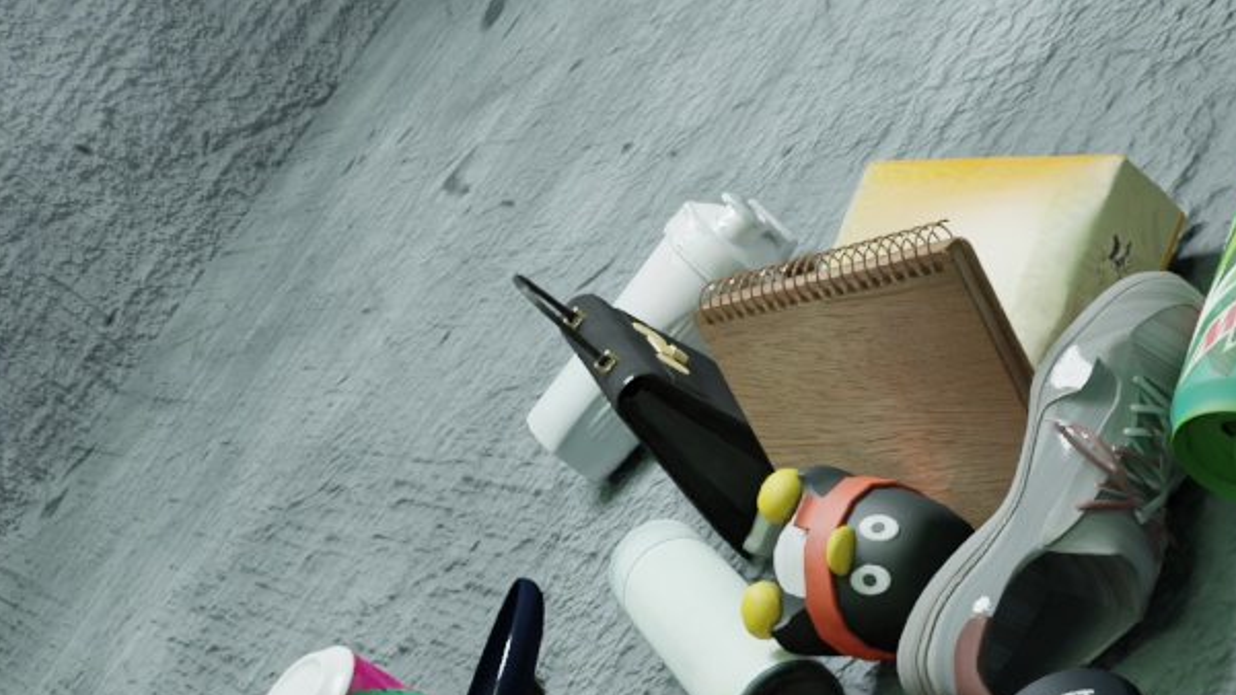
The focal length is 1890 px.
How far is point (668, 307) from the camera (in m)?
1.269
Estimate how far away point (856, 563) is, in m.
0.896
